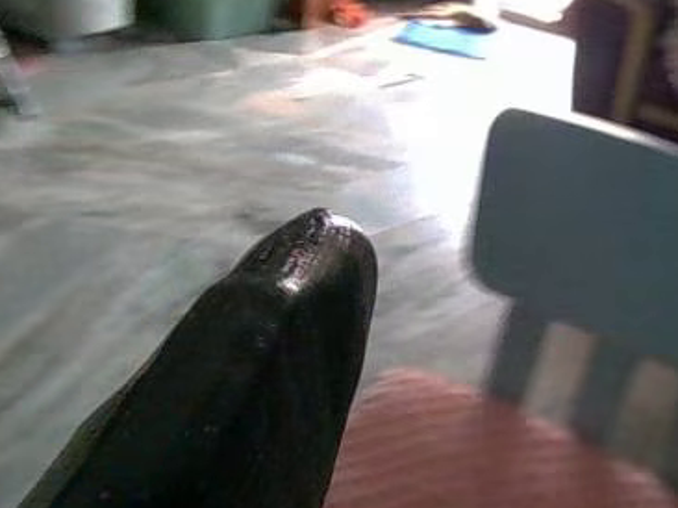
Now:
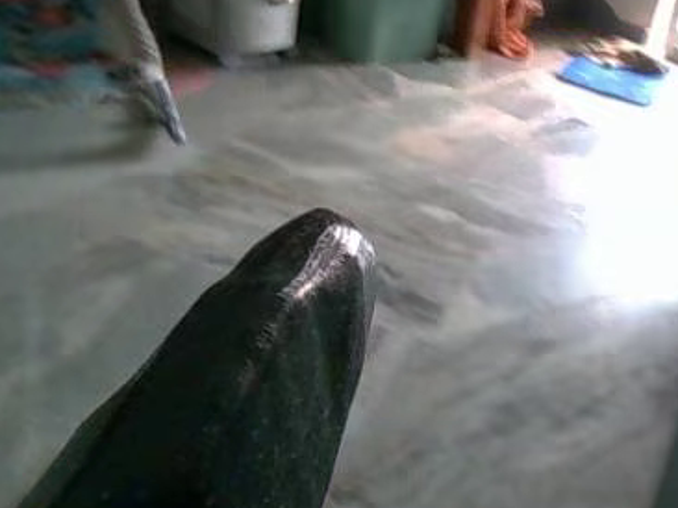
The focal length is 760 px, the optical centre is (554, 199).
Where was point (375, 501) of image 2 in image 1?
hidden
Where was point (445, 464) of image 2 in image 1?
hidden
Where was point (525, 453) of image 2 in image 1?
[396, 327]
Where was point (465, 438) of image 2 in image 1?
hidden
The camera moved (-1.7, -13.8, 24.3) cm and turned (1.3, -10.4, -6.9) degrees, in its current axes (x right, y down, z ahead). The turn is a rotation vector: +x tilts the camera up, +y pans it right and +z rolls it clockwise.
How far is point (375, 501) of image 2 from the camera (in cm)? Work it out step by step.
Same point in image 1: hidden, so can't triangulate
Depth by eye ≈ 98.9 cm
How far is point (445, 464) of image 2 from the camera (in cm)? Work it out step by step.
Same point in image 1: hidden, so can't triangulate
Depth by eye ≈ 106.1 cm
